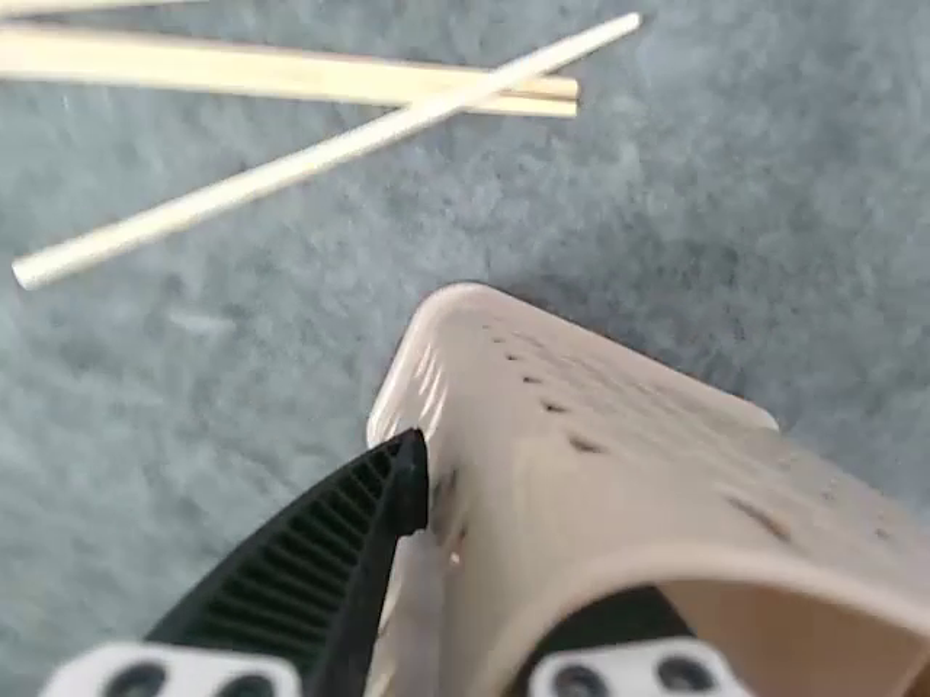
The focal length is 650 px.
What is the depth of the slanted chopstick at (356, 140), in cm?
19.5
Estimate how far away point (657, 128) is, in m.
0.209
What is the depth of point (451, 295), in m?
0.212
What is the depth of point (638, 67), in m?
0.203
